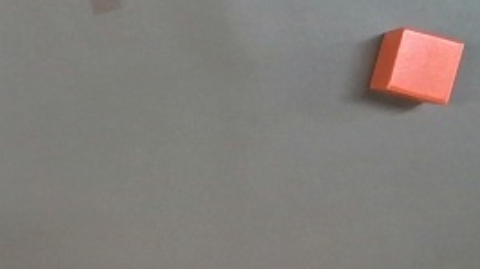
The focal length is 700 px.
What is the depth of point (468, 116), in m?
0.586
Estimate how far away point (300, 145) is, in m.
0.589
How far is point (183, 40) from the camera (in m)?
0.584
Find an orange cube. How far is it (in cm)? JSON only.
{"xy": [417, 64], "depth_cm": 54.0}
